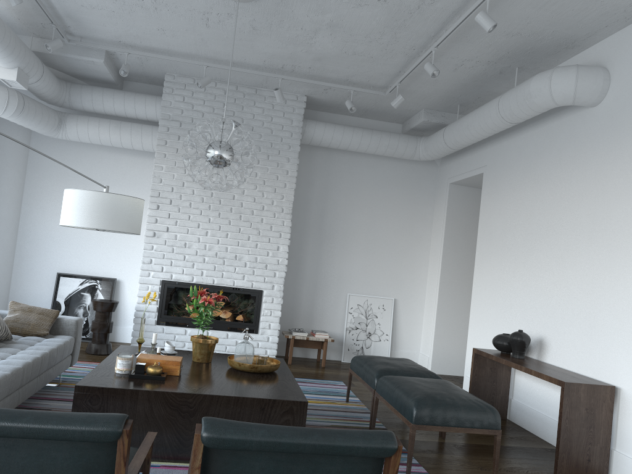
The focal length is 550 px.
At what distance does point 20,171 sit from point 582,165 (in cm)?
602

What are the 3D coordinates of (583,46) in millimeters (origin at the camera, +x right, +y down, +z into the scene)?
(2191, -1559, 4482)

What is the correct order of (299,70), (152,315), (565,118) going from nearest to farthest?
(565,118) < (299,70) < (152,315)

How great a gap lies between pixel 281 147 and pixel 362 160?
1295mm

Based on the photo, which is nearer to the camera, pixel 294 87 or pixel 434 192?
pixel 294 87

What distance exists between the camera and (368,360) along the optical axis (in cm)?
459

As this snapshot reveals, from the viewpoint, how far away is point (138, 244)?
678cm

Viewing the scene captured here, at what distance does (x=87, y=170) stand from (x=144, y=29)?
226cm

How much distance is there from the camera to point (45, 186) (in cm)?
662

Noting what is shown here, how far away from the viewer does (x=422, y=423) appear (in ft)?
10.9

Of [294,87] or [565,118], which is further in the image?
[294,87]

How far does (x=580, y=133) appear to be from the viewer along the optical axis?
4472 millimetres

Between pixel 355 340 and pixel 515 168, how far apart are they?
119 inches

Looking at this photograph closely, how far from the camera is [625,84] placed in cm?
401

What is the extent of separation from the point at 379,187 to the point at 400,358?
121 inches

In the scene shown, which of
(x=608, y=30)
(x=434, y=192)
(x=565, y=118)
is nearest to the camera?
(x=608, y=30)

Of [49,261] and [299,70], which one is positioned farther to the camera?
[49,261]

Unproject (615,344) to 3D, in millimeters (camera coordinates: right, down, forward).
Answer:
(2080, 743, 3800)

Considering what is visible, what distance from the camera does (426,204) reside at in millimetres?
7420

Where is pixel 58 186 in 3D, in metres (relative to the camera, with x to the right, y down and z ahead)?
(-3.13, -0.61, 6.65)

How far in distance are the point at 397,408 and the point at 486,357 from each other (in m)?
1.47

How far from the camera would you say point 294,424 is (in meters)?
3.20

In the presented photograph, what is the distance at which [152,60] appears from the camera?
5963 mm
